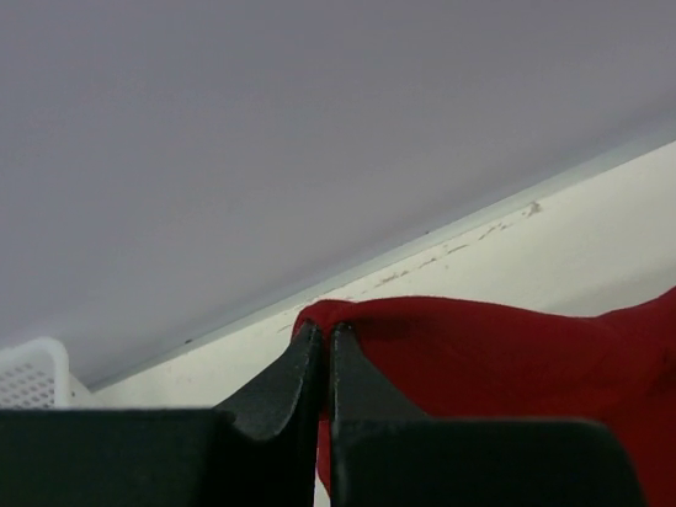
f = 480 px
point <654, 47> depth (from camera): 38.7 centimetres.
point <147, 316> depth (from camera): 46.8 centimetres.
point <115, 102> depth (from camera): 29.2 centimetres.
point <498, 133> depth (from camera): 41.1 centimetres.
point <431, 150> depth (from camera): 40.3 centimetres.
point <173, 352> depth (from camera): 51.7 centimetres.
